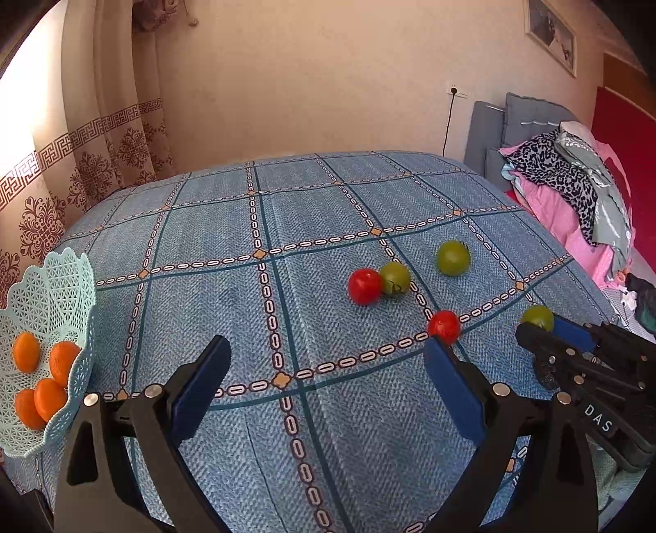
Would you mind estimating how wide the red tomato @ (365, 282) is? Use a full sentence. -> The span of the red tomato @ (365, 282) from edge to edge is 27 mm.
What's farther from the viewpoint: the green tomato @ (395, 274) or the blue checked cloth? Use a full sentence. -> Depth comparison of the green tomato @ (395, 274) and the blue checked cloth: the farther is the green tomato.
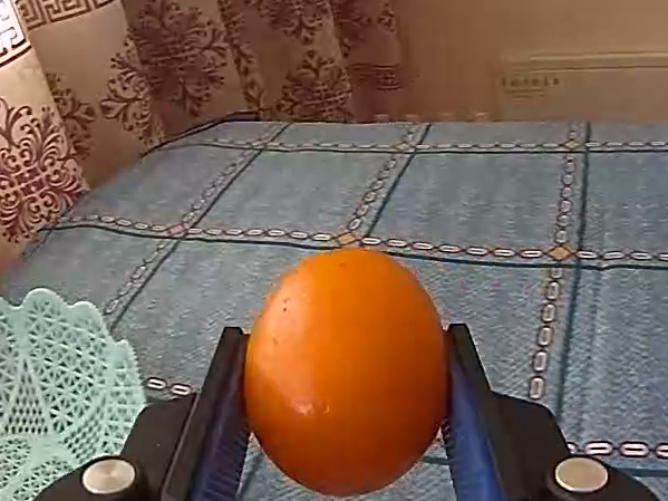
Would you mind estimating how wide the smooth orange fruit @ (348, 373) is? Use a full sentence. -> The span of the smooth orange fruit @ (348, 373) from edge to edge is 33 mm.
